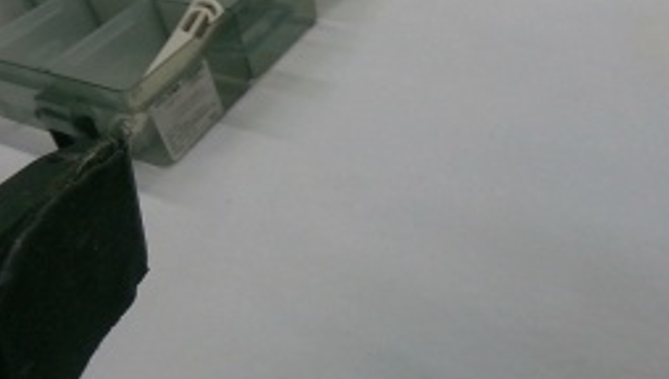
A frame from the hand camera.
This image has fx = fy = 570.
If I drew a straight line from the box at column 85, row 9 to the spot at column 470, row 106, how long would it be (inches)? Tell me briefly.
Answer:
Approximately 7.8 inches.
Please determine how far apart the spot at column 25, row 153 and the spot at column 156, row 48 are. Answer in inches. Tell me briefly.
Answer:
That's roughly 2.9 inches.
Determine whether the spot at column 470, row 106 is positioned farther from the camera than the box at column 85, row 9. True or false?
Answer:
False
